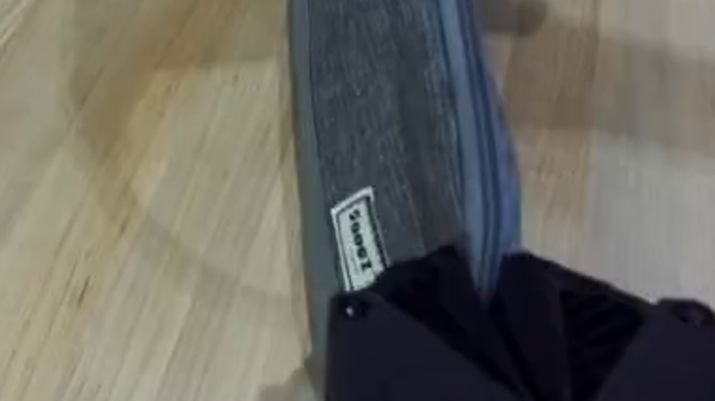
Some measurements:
So how far away from us is the spot at <91, 268> in this picture in inches?
Answer: 10
In this picture, how far from the camera is the small white label at <359, 238> in inches?
Answer: 9
The small white label at <359, 238> is how far from the spot at <306, 44> in inches?
Answer: 4
Say how far the spot at <130, 0> is from the spot at <616, 278>. (Unit: inches)
Answer: 10
